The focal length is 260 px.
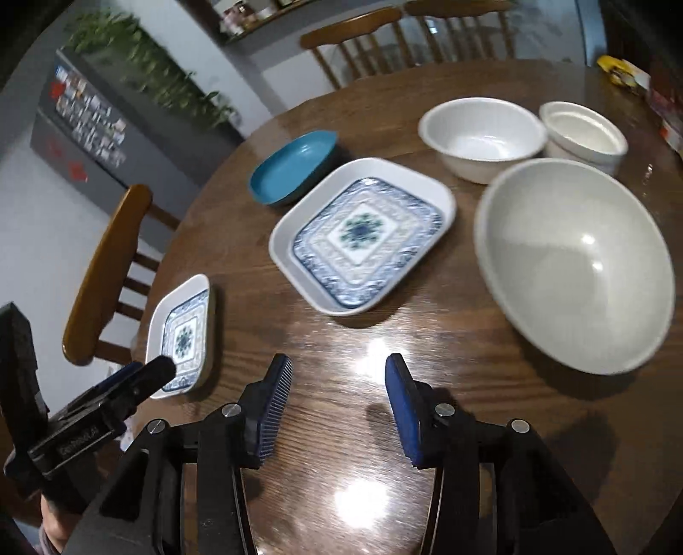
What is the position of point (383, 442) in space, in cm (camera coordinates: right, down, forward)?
(2.9, 9.8, 15.0)

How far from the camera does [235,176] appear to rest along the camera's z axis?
0.432m

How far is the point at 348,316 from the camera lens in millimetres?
202

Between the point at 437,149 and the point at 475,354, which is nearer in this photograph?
the point at 475,354

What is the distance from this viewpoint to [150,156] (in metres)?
0.817

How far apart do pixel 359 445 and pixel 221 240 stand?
0.315 m

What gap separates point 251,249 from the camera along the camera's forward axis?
29.8 cm

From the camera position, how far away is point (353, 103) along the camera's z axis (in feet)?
1.237

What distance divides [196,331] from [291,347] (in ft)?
0.444

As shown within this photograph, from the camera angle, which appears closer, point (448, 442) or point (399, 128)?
point (448, 442)

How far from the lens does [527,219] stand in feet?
0.458

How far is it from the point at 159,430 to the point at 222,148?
1.439 meters

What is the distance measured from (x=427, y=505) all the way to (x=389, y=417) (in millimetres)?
68

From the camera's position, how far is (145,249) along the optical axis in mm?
1465

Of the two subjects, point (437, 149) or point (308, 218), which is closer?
point (437, 149)

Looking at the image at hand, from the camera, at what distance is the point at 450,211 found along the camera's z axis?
188 mm

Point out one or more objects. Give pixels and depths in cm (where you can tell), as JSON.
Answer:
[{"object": "large white bowl", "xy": [572, 265]}, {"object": "teal dish", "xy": [295, 167], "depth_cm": 33.6}, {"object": "small white bowl", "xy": [583, 132]}, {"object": "medium white bowl", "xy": [483, 137], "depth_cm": 20.9}]

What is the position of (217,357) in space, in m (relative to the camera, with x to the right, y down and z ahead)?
(-0.126, 0.068, 0.247)
